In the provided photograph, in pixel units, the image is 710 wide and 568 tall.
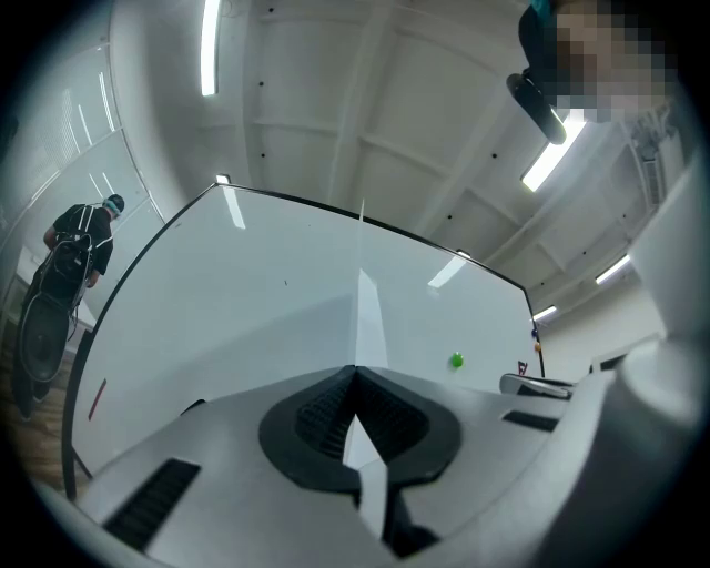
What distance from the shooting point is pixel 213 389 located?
0.184 meters

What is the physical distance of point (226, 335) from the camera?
23.3 cm

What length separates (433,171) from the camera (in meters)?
1.939

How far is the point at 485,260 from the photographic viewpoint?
2616 mm

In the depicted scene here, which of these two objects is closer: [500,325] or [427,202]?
[500,325]

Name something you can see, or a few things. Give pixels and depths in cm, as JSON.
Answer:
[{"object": "paper", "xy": [364, 316], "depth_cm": 31.0}]

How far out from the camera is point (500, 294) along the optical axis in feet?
1.462

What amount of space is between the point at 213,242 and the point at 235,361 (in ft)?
0.927

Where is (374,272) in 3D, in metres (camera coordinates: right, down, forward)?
(0.042, -0.026, 0.371)

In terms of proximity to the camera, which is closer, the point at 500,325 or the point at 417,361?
the point at 417,361

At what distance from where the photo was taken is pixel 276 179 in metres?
2.504

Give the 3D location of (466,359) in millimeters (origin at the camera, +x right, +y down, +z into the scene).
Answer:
(237, 163, 302)

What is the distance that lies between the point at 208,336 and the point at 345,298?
0.844ft

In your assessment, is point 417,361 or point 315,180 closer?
point 417,361

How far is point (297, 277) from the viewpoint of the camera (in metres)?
0.322

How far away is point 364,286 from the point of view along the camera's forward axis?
0.345 m

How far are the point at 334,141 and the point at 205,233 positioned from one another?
2455 mm

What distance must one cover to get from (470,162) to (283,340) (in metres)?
2.593
